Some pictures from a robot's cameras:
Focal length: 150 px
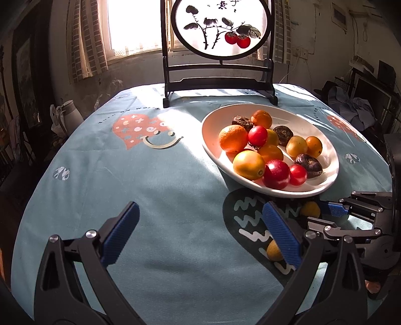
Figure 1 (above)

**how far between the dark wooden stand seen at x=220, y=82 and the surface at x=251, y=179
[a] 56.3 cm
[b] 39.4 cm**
[b] 39.4 cm

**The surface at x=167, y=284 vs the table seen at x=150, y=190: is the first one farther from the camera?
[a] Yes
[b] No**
[b] No

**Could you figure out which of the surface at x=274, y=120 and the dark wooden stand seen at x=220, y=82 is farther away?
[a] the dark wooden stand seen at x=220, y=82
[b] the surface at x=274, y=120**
[a] the dark wooden stand seen at x=220, y=82

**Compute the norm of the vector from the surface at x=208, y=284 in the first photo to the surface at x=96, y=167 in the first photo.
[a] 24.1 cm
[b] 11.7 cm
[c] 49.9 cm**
[a] 24.1 cm

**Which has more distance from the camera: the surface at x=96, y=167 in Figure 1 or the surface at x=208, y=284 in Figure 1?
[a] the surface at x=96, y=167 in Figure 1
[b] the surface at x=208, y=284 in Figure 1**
[a] the surface at x=96, y=167 in Figure 1

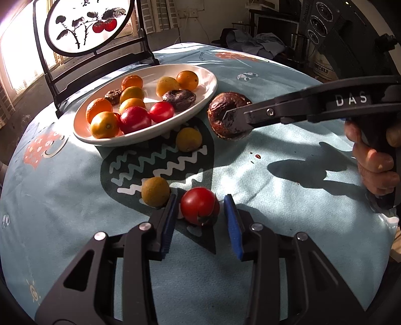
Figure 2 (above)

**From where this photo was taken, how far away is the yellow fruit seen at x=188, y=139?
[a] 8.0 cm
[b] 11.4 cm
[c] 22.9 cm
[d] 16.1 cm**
[d] 16.1 cm

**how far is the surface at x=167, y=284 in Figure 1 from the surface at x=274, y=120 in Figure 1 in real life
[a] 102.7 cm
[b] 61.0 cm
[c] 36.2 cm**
[c] 36.2 cm

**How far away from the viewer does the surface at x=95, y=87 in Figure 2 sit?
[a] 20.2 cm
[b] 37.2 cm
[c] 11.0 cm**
[b] 37.2 cm

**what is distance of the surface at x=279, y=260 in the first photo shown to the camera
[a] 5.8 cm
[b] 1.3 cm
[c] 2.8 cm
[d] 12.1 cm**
[d] 12.1 cm

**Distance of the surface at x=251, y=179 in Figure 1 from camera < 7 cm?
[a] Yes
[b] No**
[b] No

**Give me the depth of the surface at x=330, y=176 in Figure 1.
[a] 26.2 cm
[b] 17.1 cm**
[b] 17.1 cm

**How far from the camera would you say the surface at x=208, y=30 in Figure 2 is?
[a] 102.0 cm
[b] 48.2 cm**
[a] 102.0 cm

